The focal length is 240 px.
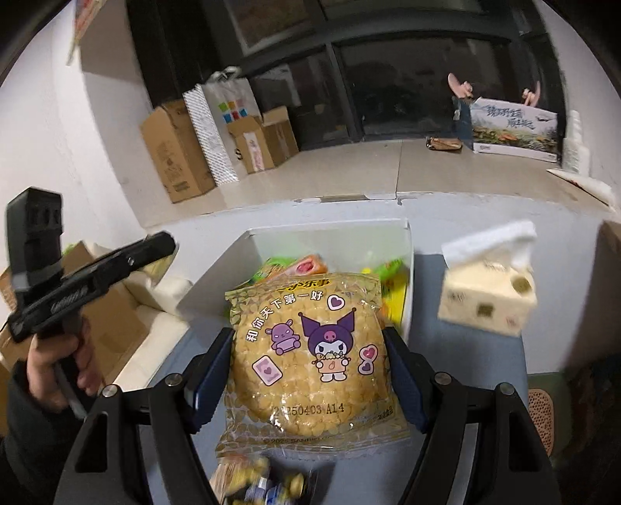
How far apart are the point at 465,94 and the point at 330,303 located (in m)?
0.824

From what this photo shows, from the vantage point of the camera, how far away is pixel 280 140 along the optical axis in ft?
2.557

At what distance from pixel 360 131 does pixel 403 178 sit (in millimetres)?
519

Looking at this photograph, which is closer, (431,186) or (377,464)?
(377,464)

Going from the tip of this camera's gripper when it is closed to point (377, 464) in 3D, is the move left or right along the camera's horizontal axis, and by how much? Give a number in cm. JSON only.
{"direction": "right", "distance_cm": 7.4}

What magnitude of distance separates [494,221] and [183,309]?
1.667 feet

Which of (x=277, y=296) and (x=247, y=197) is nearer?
(x=277, y=296)

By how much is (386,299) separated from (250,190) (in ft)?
1.522

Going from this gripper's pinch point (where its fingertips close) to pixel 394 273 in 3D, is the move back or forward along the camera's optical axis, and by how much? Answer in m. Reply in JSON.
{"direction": "forward", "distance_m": 0.156}

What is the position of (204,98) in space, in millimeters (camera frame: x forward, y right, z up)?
(593, -339, 570)

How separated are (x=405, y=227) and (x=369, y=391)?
27.4 centimetres

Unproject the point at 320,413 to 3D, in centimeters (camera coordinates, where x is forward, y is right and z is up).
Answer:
(8.5, 0.6, -5.9)

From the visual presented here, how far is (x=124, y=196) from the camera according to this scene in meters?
0.689

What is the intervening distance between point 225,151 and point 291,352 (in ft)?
2.669

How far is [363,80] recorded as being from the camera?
65.0 centimetres

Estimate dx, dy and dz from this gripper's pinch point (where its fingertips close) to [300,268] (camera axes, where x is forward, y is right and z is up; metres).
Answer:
(0.227, -0.008, 0.037)

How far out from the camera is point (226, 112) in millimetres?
704

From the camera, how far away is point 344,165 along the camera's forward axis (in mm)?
572

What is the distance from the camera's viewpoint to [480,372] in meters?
0.214

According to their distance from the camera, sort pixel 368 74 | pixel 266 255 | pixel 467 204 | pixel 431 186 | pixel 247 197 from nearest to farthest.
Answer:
pixel 467 204 → pixel 431 186 → pixel 266 255 → pixel 247 197 → pixel 368 74

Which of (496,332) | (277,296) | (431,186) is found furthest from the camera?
(431,186)

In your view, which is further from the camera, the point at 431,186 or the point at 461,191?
the point at 431,186

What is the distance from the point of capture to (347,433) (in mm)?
82

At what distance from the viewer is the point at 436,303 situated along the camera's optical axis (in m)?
0.320

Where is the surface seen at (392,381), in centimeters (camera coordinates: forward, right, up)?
(9.0, 3.7, -4.9)

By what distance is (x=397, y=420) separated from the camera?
8.3cm

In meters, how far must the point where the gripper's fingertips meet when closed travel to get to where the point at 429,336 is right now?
0.234
